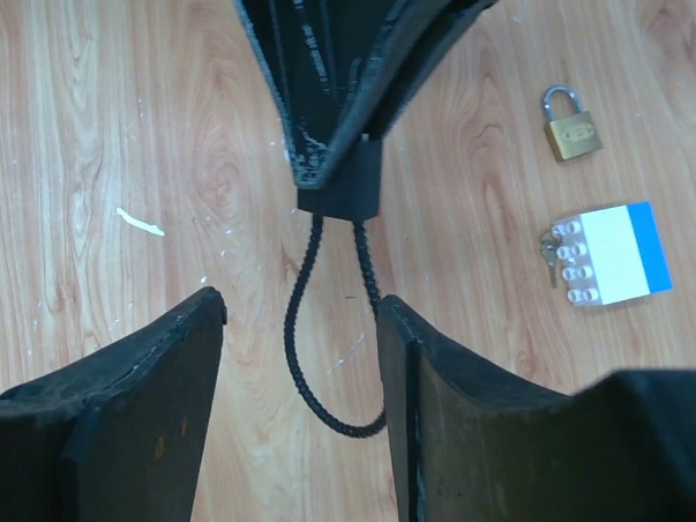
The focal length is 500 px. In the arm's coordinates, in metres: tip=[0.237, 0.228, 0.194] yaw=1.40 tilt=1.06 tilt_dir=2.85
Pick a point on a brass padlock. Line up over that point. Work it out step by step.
Brass padlock: at (573, 134)
Spot straight below the gripper: (252, 316)
Gap right in the picture ≈ 0.235 m
Gap up in the picture ≈ 0.134 m
Picture right, in the arm's axes = (cos(yaw), sin(yaw)) = (cos(1.40), sin(1.40)) = (0.170, 0.985)
Picture up, in the arm's axes = (-sin(yaw), cos(yaw)) = (-0.985, 0.170)
Move = gap right * picture right + gap up * picture up = 0.235 * (0.170, 0.985) + 0.134 * (-0.985, 0.170) = (-0.092, 0.254) m
New position = tip + move = (0.237, 0.228) + (-0.092, 0.254) = (0.145, 0.482) m
Length of the move = sqrt((-0.092)^2 + 0.254^2) = 0.270 m
Already lined up (within 0.02 m)? 0.270 >= 0.02, so no
